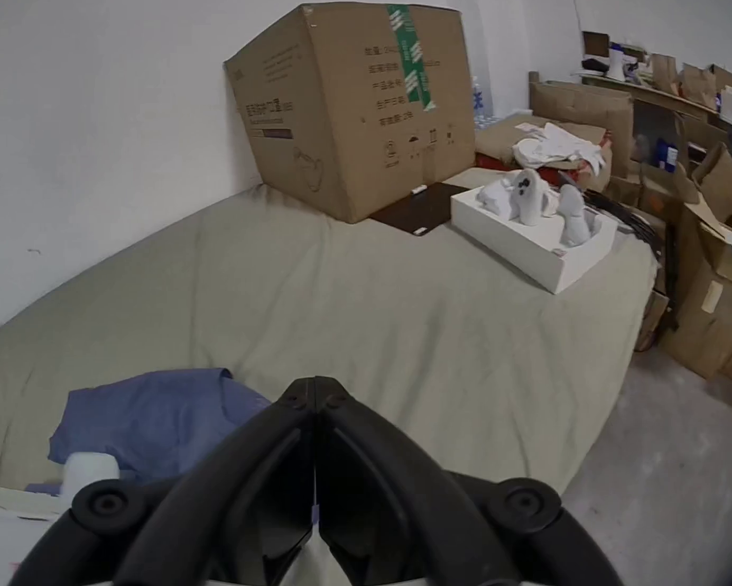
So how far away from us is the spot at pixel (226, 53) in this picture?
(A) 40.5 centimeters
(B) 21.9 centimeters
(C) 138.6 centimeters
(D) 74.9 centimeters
(D) 74.9 centimeters
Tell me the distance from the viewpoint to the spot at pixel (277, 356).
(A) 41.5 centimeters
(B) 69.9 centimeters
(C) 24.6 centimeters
(A) 41.5 centimeters
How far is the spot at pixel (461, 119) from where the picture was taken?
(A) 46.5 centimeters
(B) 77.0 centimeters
(B) 77.0 centimeters
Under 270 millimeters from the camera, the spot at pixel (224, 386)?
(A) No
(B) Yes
(A) No
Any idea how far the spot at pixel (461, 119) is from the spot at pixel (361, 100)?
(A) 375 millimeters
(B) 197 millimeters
(A) 375 millimeters
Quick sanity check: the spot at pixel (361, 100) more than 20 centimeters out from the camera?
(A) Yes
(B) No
(A) Yes
